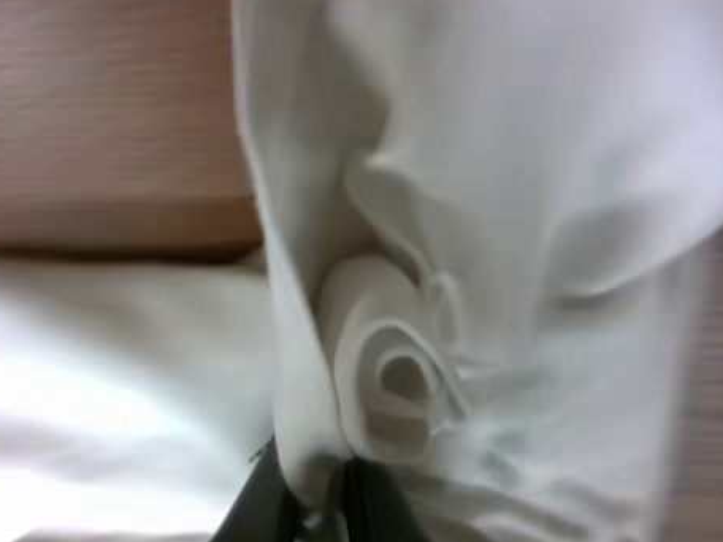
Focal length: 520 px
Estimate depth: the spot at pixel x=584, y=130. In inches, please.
3.7 in.
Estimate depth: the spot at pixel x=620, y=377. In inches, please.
4.6 in.
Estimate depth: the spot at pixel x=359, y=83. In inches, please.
3.6 in.
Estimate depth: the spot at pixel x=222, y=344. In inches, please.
4.4 in.
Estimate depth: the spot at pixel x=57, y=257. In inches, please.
4.4 in.
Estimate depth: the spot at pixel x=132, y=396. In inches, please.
4.6 in.
